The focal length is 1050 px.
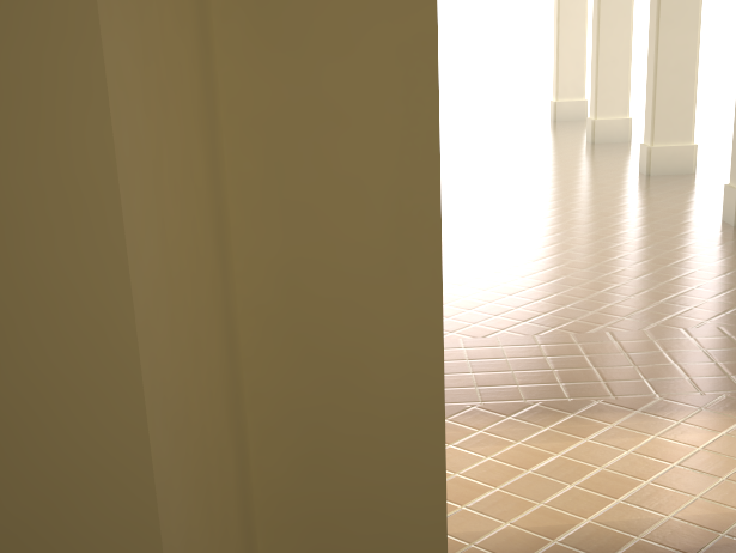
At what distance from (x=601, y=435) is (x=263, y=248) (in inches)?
185

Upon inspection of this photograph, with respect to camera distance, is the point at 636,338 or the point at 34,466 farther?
the point at 636,338

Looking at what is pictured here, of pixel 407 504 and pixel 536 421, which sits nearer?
pixel 407 504

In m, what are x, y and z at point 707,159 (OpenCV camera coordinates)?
(5.45, -1.85, 17.14)

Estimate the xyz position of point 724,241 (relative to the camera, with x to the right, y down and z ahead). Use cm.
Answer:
(388, -37, 1153)

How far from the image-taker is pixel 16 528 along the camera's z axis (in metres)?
1.34

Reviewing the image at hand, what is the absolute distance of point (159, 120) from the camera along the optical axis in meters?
1.51

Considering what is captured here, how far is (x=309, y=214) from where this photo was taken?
2255mm

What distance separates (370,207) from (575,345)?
6269mm

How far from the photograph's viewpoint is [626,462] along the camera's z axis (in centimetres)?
611

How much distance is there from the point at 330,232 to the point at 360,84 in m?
0.31

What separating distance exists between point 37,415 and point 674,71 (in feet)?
50.5

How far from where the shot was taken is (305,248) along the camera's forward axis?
2272mm

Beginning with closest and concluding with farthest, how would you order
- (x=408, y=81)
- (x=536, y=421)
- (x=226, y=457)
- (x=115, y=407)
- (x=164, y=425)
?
(x=115, y=407) → (x=164, y=425) → (x=226, y=457) → (x=408, y=81) → (x=536, y=421)

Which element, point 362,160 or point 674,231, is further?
point 674,231

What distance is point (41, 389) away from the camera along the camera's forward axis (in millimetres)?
1291

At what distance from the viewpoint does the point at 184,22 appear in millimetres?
1790

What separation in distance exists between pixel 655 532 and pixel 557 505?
554 millimetres

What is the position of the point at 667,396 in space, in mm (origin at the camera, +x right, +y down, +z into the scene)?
(2034, 821, 7110)

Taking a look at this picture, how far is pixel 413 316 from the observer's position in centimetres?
231

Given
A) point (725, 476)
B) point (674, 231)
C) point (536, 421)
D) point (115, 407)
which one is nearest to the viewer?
point (115, 407)

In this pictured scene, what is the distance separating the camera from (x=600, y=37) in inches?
756

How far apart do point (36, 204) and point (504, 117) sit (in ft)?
78.0
